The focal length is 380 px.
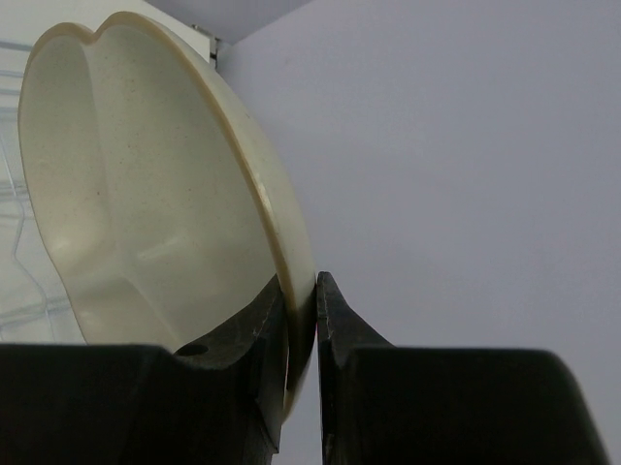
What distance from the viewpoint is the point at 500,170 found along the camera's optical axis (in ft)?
1.018

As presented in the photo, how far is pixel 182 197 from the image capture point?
0.593 feet

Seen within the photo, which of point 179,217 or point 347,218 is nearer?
point 179,217

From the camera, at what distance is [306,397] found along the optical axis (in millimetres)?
409

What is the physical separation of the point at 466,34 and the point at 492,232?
6.96 inches

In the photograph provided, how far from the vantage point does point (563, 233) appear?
0.922 ft

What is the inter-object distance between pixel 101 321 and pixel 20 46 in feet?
0.898

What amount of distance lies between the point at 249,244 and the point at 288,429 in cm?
33.3

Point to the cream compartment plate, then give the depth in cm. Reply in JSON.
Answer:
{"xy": [146, 194], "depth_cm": 19.1}

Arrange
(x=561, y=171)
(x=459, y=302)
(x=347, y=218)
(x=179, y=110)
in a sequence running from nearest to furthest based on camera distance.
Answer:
(x=179, y=110), (x=561, y=171), (x=459, y=302), (x=347, y=218)

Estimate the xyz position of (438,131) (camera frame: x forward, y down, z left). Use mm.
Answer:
(344, -90, -108)

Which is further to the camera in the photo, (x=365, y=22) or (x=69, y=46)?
(x=365, y=22)

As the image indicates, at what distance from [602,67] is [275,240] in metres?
0.301

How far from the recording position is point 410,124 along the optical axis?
0.361 metres

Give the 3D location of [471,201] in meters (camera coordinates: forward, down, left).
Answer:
(0.323, -0.025, -0.130)

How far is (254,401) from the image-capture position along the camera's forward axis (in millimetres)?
70

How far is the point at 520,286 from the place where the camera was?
0.971 feet

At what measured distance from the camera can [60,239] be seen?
0.224 meters
